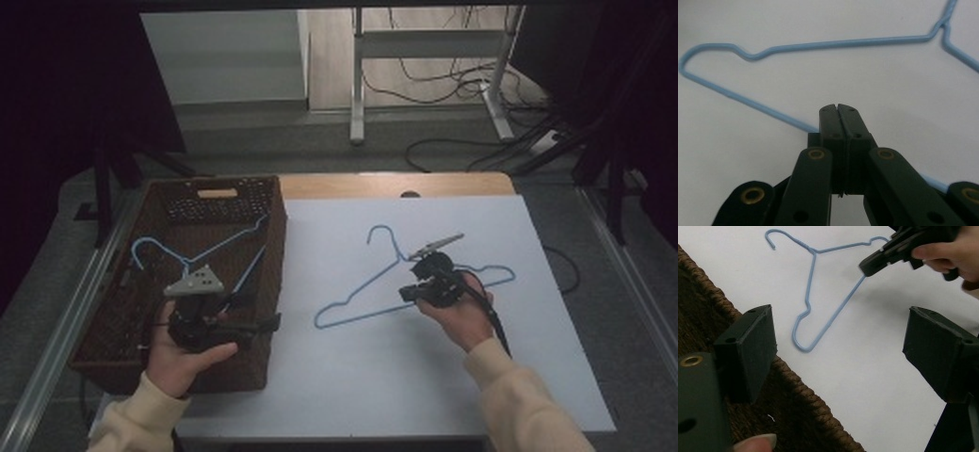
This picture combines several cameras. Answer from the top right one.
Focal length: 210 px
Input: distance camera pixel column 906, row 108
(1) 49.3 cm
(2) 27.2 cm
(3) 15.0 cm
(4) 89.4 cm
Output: (3) 15.0 cm
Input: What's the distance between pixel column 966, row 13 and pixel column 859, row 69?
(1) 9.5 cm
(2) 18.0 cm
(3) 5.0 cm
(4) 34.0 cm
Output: (1) 9.5 cm
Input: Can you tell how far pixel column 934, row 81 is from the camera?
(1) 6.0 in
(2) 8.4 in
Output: (1) 6.0 in
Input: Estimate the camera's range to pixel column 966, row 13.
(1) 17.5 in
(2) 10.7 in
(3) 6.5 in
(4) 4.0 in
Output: (3) 6.5 in
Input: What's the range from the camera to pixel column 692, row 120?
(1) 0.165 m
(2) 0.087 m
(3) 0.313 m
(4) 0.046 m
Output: (1) 0.165 m
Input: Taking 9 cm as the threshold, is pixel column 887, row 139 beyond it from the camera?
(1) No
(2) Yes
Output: (2) Yes
